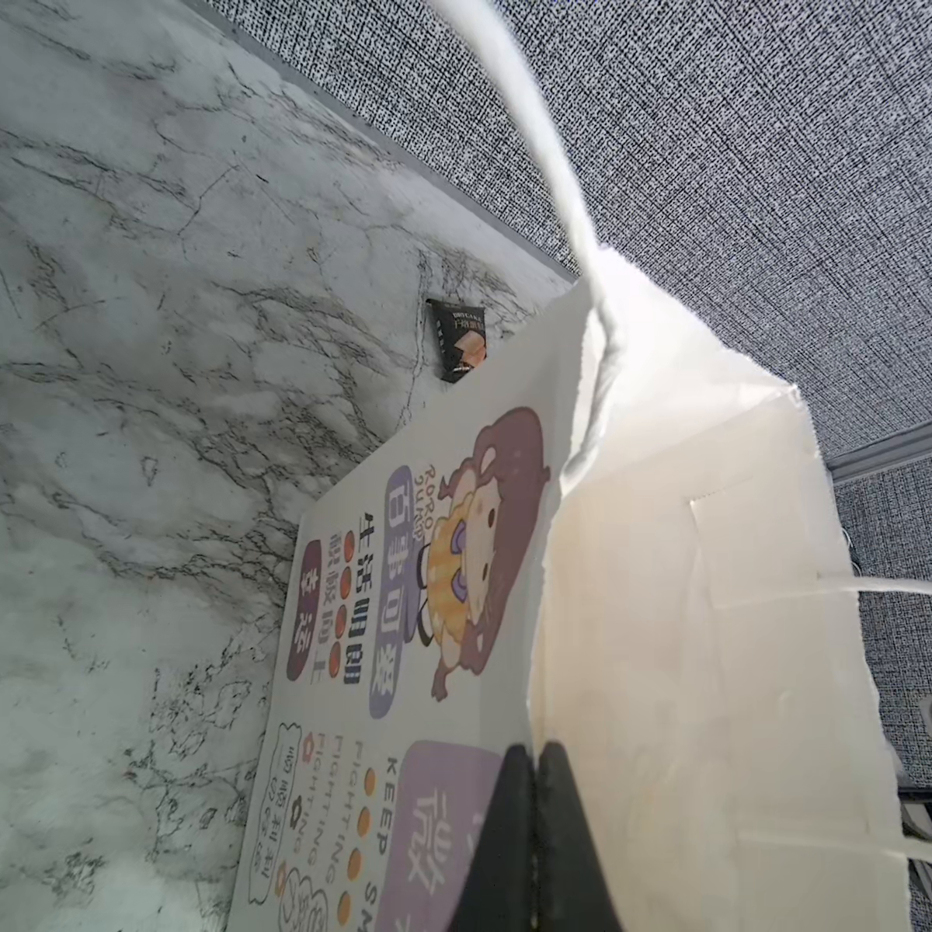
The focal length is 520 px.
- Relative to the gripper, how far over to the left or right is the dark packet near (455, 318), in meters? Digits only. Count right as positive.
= -0.05
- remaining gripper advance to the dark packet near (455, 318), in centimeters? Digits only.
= 41
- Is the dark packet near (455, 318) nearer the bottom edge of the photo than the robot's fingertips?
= no
